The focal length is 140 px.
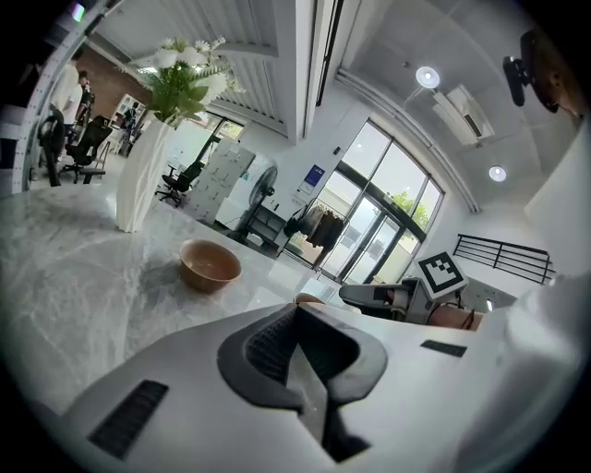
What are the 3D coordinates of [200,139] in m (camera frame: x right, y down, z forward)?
(-2.741, -2.794, 3.126)

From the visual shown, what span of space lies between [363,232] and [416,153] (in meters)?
3.096

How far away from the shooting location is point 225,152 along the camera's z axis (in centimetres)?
260.3

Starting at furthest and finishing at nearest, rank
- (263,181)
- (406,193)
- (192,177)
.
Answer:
1. (406,193)
2. (192,177)
3. (263,181)

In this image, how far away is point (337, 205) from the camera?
11.391 feet

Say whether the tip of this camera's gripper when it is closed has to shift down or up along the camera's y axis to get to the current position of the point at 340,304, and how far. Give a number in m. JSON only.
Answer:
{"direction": "down", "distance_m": 0.213}

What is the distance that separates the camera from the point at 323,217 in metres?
3.001

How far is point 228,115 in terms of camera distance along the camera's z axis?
2.942 m

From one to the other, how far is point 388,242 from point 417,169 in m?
2.618

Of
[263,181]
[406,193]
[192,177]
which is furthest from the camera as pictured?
[406,193]

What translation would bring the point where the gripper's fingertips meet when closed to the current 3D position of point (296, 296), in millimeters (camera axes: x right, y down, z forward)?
(-5, 78, 183)

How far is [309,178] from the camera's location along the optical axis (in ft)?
10.255

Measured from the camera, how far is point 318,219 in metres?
3.022

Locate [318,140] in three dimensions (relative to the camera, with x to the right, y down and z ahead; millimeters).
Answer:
(548, -2328, 3009)

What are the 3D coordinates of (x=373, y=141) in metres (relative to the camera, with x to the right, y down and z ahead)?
(2.198, -2.674, 3.220)

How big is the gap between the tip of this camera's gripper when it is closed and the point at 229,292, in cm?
20.7

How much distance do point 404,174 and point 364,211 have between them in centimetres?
185.5

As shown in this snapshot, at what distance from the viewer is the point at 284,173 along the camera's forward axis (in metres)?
3.092

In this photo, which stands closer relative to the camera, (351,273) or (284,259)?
(284,259)

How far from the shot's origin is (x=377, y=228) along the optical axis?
142.70 inches

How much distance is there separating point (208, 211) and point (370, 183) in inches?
160.12

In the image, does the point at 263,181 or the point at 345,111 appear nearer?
the point at 263,181

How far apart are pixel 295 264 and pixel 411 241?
12.108ft

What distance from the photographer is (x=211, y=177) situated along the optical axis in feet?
8.736

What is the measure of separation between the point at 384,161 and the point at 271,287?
4.551 metres

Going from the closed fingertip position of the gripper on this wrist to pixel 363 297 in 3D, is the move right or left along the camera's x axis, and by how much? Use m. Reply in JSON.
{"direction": "right", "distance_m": 0.098}

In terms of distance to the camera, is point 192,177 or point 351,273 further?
point 351,273
